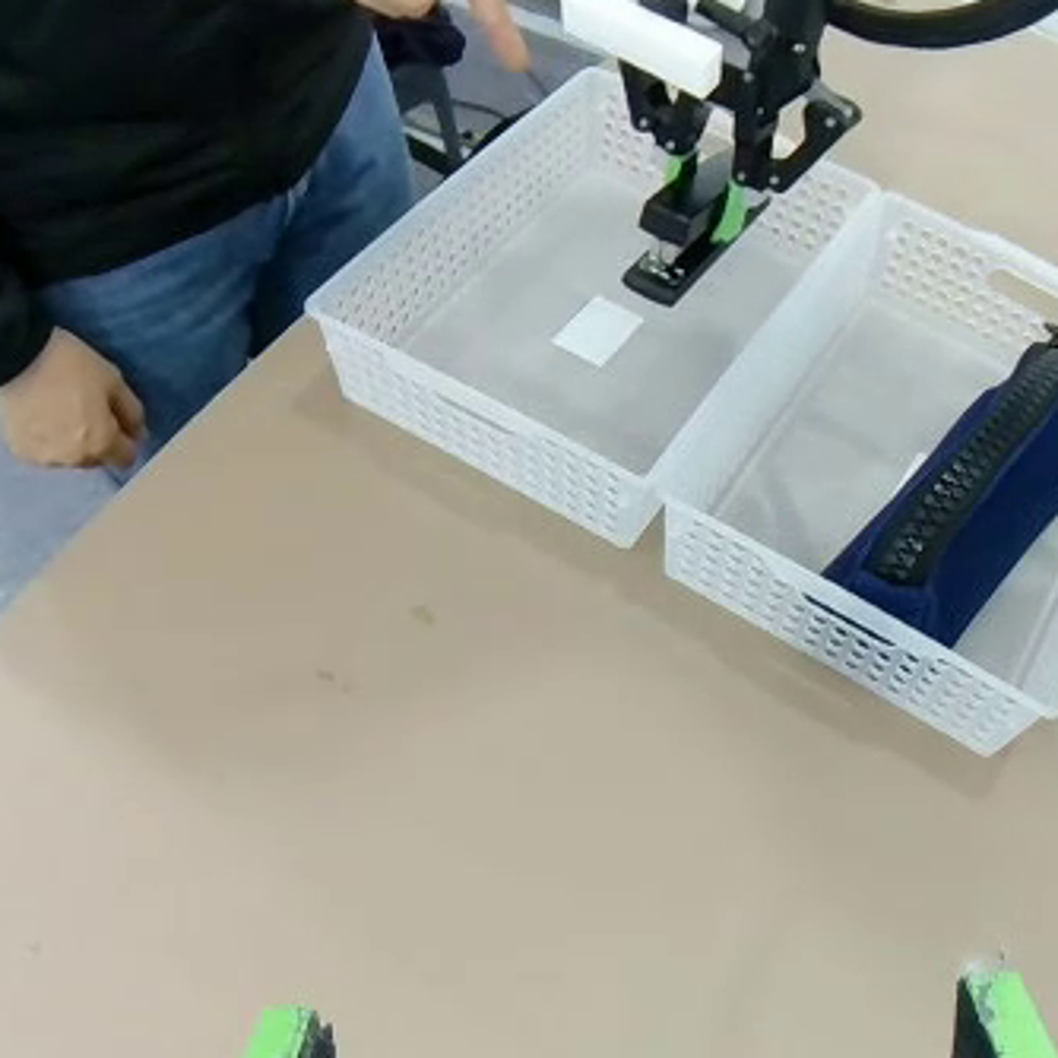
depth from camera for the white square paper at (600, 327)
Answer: 0.665 metres
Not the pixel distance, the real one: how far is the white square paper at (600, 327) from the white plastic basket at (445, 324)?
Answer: 0.092 metres
